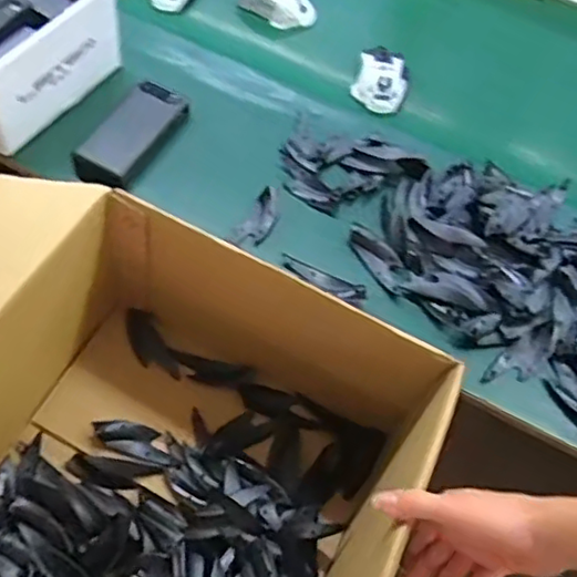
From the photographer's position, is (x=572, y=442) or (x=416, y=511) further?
(x=572, y=442)

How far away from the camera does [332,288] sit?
74.2cm

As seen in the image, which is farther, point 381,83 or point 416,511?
point 381,83

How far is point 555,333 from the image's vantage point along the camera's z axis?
28.99 inches

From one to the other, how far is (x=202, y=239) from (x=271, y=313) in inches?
4.10

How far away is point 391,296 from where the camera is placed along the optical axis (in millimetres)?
748

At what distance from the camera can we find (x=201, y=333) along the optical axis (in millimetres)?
771

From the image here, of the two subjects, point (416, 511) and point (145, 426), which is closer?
point (416, 511)

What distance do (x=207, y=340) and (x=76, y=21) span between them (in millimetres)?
398

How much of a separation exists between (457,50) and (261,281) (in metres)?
0.636

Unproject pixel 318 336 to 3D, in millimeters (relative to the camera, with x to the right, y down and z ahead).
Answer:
(29, 47, 669)

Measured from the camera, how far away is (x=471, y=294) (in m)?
0.746

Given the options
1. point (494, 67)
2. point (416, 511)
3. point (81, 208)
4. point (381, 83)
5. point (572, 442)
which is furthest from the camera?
point (494, 67)

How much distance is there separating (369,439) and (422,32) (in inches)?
25.48

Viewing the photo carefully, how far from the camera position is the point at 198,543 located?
667 millimetres

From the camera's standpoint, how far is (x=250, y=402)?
755 mm

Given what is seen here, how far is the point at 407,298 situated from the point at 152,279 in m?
0.276

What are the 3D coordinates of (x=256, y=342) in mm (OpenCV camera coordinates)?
(-35, 59, 734)

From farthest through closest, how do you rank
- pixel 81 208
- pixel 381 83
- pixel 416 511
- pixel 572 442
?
pixel 381 83 → pixel 572 442 → pixel 81 208 → pixel 416 511

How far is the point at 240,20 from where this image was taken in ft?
3.223

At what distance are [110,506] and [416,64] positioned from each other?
2.596 feet

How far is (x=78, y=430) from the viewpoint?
70.1 cm

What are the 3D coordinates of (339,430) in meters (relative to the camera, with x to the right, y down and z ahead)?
(0.055, 0.156, 0.751)
